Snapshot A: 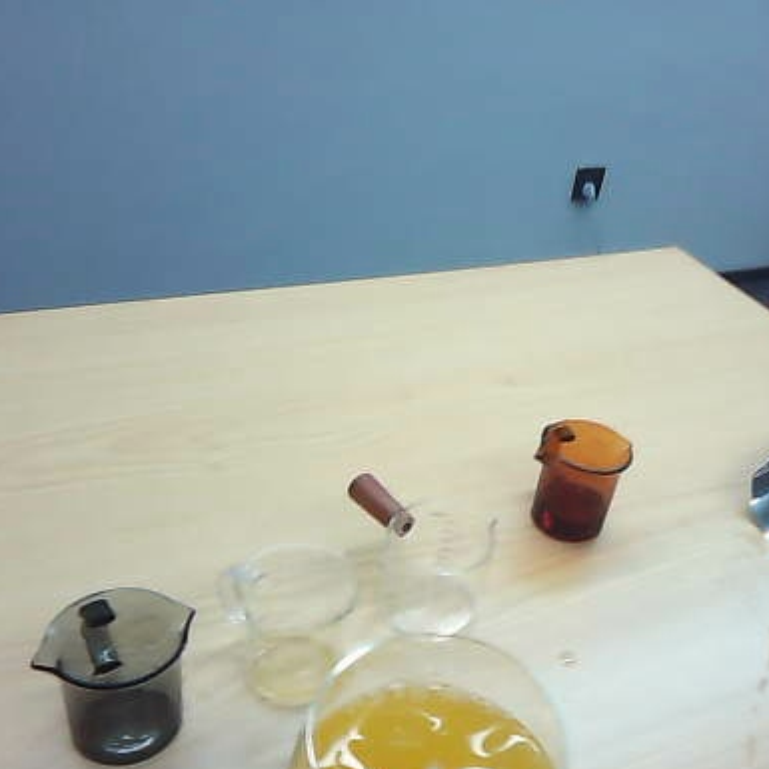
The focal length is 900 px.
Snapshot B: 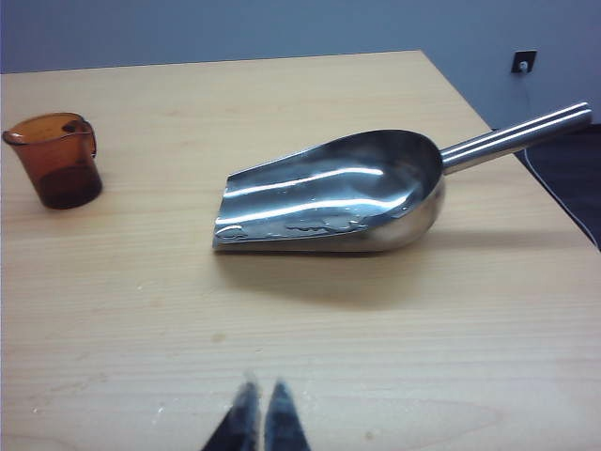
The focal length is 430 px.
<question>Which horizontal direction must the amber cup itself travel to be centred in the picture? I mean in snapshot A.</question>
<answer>left</answer>
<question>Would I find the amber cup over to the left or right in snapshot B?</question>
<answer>left</answer>
